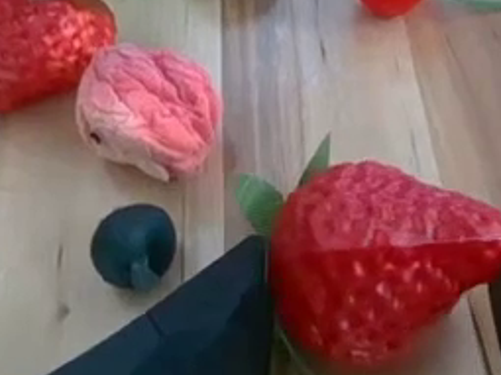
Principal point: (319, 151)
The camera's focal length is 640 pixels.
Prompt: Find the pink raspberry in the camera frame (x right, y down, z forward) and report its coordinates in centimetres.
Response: (-3.4, -0.8, 11.8)

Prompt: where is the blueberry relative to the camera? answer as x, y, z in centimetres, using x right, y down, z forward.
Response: (-3.4, 1.7, 11.1)

